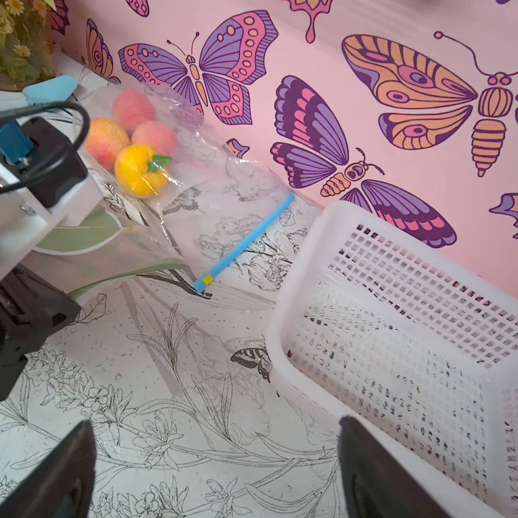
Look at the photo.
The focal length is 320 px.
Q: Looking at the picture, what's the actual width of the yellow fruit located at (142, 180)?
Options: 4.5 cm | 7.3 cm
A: 7.3 cm
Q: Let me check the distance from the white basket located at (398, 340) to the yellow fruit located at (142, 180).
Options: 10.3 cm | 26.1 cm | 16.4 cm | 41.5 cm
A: 41.5 cm
